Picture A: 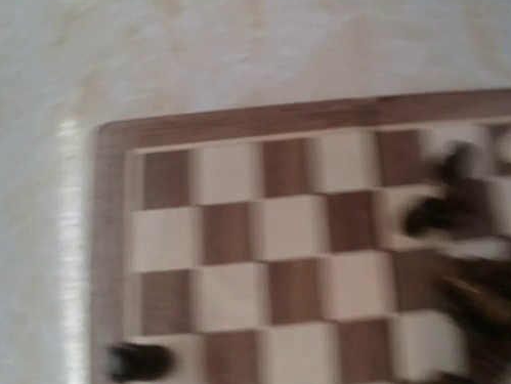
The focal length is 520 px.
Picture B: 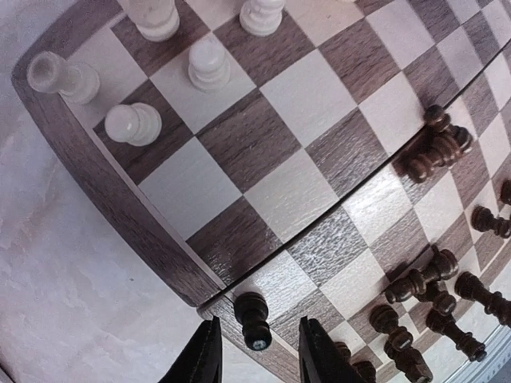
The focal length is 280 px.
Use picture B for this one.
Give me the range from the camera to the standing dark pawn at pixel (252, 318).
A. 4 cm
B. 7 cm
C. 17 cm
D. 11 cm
D
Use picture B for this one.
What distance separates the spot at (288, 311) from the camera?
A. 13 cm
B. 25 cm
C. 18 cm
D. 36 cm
A
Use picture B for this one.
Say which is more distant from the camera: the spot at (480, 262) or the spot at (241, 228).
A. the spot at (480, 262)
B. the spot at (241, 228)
A
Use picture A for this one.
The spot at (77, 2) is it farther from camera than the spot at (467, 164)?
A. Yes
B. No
A
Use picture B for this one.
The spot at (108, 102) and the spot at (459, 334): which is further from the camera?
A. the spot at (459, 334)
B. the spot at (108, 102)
A
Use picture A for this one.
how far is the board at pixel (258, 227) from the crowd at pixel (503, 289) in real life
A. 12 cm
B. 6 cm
A
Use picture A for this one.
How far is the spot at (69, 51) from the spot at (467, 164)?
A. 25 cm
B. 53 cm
A
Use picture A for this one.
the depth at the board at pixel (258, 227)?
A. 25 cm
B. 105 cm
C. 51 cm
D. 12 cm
A
